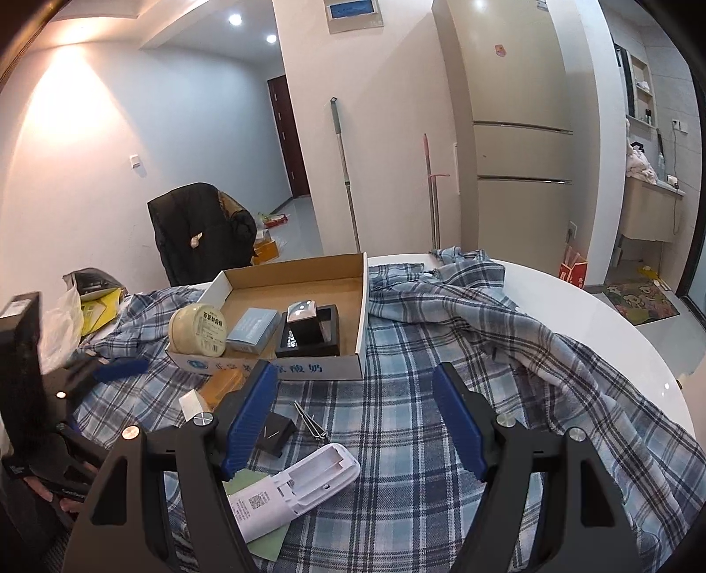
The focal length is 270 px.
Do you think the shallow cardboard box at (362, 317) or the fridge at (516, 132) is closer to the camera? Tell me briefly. Looks like the shallow cardboard box.
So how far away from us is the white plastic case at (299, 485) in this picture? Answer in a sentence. Its depth is about 155 millimetres.
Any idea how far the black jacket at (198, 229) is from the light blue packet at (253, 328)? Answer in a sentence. That's roughly 1329 millimetres.
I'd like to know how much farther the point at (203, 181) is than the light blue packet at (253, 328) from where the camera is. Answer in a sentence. That's about 1900 millimetres.
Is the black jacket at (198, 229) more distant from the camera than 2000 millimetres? No
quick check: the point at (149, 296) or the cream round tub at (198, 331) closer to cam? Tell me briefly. Should be the cream round tub at (198, 331).
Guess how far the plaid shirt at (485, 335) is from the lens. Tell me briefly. Close to 244 millimetres.
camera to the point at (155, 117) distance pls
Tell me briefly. About 1454 millimetres from the camera.
